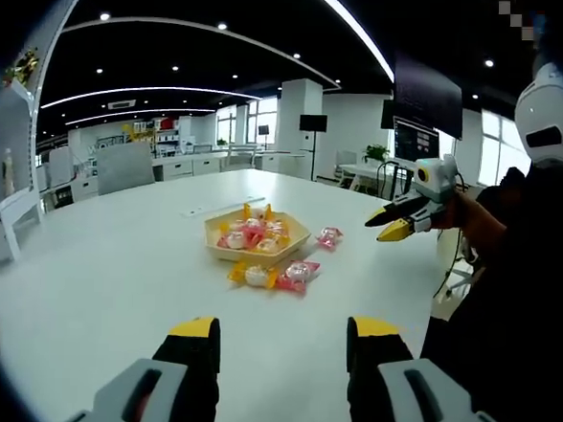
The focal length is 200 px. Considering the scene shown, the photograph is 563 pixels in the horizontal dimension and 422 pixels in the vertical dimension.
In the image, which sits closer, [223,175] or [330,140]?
[223,175]

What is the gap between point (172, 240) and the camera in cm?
38.1

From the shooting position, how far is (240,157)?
2841mm

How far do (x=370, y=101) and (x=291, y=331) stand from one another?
5.335 metres

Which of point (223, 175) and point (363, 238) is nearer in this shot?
point (363, 238)

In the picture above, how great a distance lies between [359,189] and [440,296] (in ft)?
5.292

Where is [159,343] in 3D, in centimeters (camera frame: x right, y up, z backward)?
(-13.6, -14.4, -15.7)

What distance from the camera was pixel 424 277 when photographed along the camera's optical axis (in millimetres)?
291

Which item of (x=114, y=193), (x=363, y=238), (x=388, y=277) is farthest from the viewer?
(x=114, y=193)

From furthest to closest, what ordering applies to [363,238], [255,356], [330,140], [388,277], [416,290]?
[330,140] → [363,238] → [388,277] → [416,290] → [255,356]

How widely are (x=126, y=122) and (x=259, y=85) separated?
15.879 feet

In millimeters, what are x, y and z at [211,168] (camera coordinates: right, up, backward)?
(-926, 562, -2516)

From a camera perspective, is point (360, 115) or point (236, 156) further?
point (360, 115)

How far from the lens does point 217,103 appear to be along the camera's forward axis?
5.675 m

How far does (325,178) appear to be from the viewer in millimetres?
4872

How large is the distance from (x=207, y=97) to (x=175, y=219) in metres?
6.571

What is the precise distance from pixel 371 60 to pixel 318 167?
9.761 feet

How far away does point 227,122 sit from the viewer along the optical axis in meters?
5.859

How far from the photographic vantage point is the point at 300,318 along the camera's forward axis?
22.1cm

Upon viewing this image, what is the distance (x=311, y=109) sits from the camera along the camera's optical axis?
418.5cm

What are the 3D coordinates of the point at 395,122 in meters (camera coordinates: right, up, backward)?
(0.575, 0.453, -0.834)

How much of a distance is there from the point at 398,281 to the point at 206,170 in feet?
8.411

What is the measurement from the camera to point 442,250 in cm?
193.6
